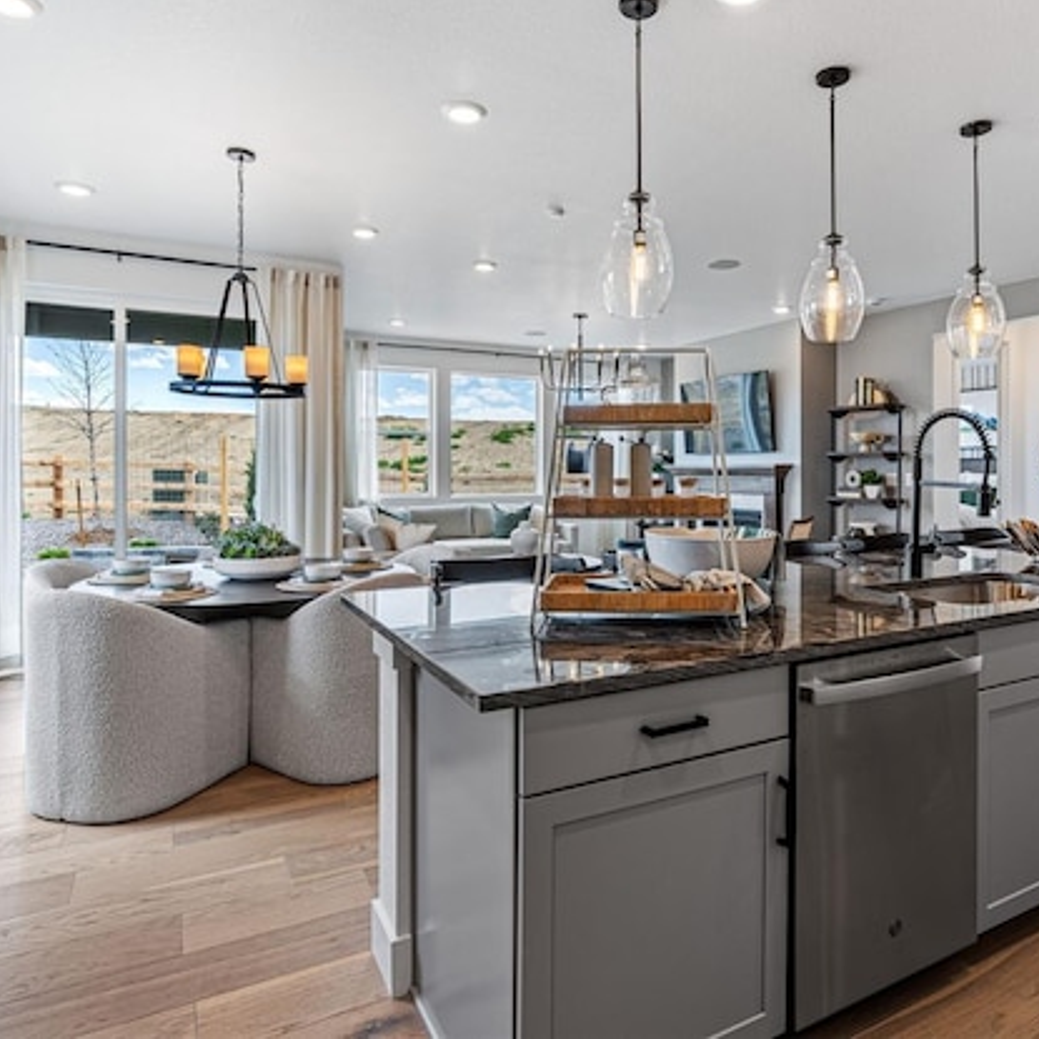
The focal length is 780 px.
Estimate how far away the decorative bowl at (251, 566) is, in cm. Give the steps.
Edges: (213, 568), (300, 565)
Real size ~ 38.3 cm
Size in the image = sqrt((300 - 213)**2 + (568 - 565)**2) = 87 px
Distance from the camera = focal length * real size / size in the image = 780 * 38.3 / 87 = 343.4 cm
